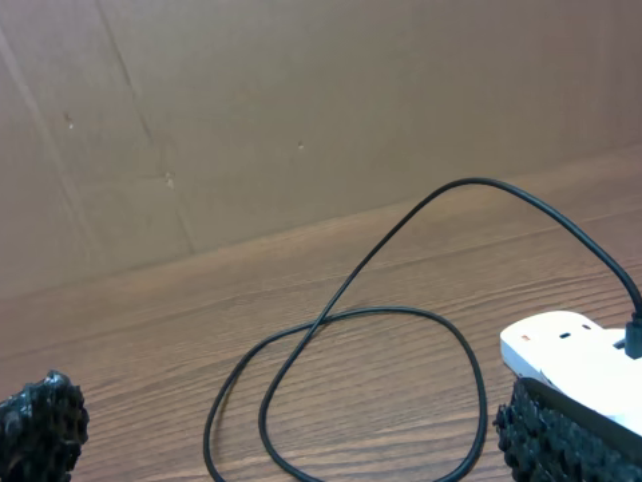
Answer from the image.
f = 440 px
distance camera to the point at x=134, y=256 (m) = 0.64
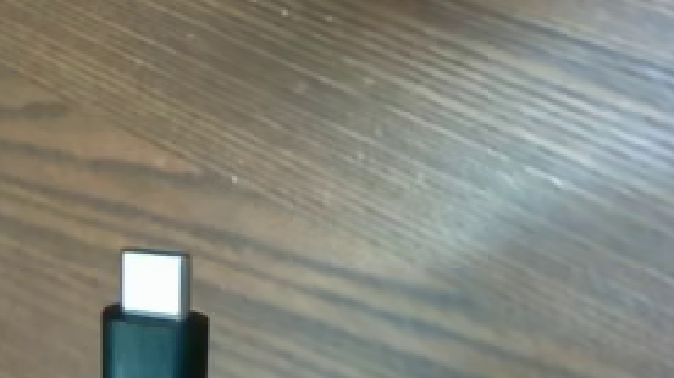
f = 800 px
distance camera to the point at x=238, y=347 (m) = 0.30
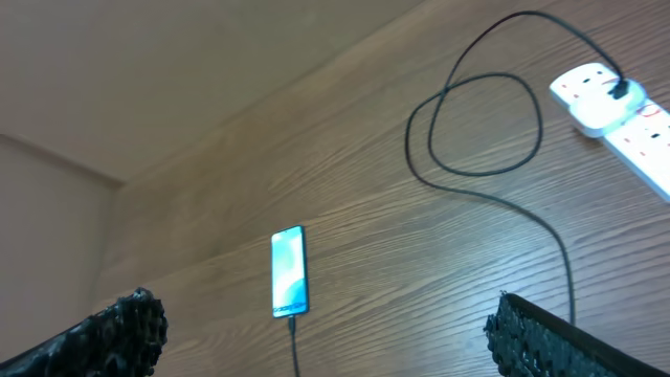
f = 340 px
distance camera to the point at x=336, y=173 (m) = 0.65
